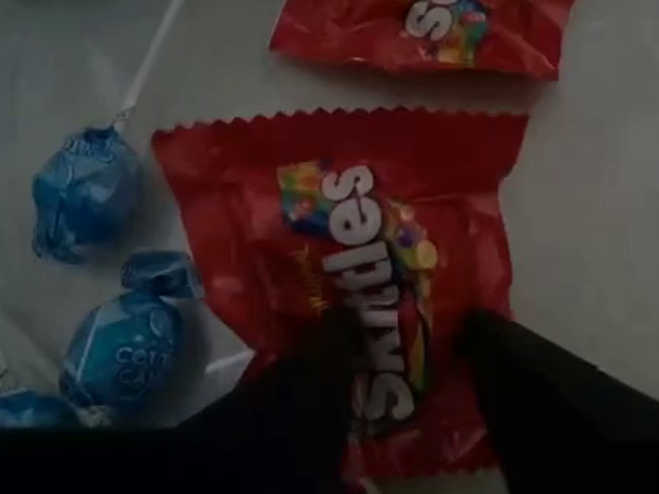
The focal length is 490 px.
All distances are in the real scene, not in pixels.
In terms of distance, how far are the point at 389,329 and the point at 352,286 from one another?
11 mm

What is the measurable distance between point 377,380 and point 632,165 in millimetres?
79

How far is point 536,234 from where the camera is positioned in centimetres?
10.9

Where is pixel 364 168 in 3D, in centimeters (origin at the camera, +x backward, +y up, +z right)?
(-9.2, 1.5, 0.7)

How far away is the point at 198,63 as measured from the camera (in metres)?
0.13

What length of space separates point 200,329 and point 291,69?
0.221 ft

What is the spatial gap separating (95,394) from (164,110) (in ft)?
0.23

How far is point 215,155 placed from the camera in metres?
0.09

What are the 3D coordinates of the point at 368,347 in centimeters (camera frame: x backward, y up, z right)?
(-9.2, -1.9, 0.8)

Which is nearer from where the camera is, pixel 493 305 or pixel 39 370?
pixel 493 305

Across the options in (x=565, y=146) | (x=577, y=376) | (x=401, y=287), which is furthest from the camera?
(x=565, y=146)

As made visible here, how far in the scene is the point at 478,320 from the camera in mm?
96

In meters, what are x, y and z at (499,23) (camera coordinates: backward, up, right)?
(-0.110, 0.052, 0.039)

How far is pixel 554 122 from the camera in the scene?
0.11 metres

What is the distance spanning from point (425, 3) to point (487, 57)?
19 mm

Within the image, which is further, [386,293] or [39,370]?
[39,370]

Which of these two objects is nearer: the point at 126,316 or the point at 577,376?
the point at 577,376

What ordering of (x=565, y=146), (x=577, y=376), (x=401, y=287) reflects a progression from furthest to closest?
(x=565, y=146)
(x=401, y=287)
(x=577, y=376)

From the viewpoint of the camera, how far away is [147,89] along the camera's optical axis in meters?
0.13

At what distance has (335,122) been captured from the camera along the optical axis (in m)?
0.09

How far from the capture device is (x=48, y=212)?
106 mm

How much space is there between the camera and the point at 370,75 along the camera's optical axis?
0.12 metres

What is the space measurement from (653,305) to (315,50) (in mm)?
98
